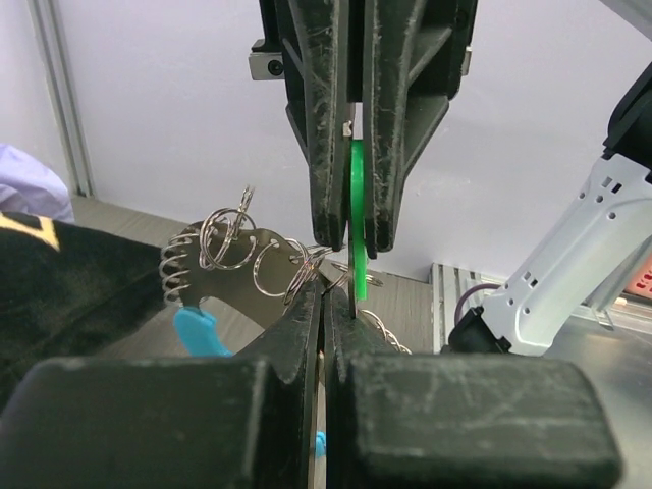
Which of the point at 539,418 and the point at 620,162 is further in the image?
the point at 620,162

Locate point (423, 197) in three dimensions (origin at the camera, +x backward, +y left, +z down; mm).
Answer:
(-694, -169, -85)

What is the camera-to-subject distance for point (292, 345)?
0.284 feet

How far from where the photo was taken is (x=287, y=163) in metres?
0.711

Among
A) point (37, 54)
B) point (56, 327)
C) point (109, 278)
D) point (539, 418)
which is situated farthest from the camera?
point (37, 54)

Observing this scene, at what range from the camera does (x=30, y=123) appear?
26.92 inches

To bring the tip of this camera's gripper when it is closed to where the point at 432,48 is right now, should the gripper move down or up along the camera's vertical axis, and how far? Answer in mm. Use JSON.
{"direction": "up", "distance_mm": 72}

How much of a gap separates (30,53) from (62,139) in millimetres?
153

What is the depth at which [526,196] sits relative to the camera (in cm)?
65.8

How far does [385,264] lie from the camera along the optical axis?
0.780 meters

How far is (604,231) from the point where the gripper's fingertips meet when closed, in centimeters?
30.0

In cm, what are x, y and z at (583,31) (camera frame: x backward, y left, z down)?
(-52.6, -34.2, -28.6)

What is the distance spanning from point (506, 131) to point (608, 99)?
5.42 inches

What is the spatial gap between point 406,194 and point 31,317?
55.4cm

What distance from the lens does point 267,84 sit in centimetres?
64.7

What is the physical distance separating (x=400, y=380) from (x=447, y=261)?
0.751 m

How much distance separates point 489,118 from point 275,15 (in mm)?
553

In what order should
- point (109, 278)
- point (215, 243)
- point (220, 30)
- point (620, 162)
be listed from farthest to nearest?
1. point (220, 30)
2. point (109, 278)
3. point (620, 162)
4. point (215, 243)

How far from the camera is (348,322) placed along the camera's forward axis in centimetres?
10.3

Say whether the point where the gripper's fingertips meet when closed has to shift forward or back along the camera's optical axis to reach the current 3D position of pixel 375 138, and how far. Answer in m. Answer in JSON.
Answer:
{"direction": "back", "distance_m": 0.068}

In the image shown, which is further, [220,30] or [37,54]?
[37,54]

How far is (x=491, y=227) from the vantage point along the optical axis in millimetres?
700

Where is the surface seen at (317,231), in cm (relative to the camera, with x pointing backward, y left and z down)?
(-8.8, 0.2, -0.3)

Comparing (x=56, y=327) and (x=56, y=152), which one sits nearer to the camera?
(x=56, y=327)

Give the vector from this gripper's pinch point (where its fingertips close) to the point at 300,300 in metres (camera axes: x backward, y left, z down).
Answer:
(0.027, 0.006, 0.000)

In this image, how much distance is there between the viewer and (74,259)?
369mm

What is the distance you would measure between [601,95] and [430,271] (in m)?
0.381
